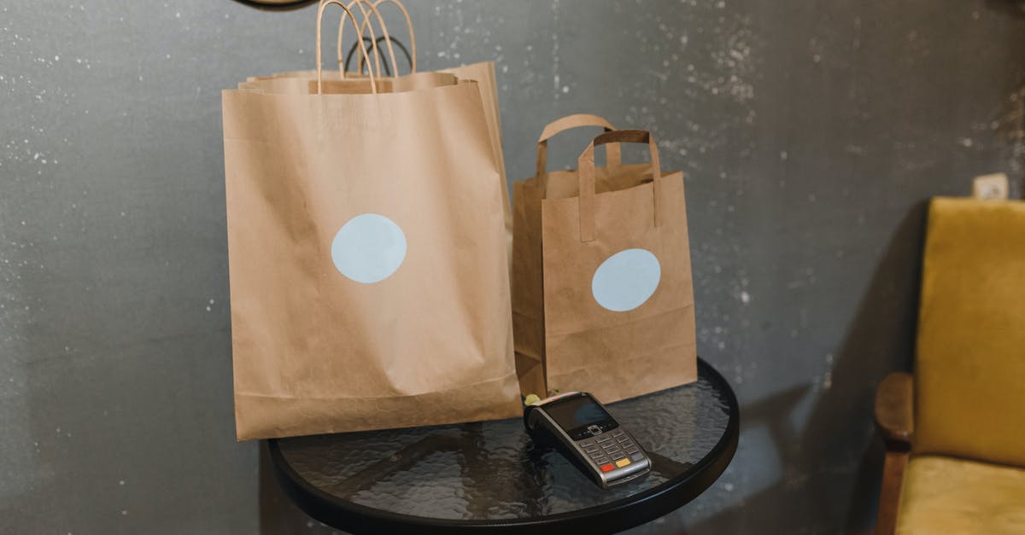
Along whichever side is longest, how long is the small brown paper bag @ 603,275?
around 14.7 in
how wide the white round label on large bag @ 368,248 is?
around 3.5 in
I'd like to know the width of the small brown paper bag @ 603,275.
around 9.1 in
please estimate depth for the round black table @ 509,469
around 44.1 in
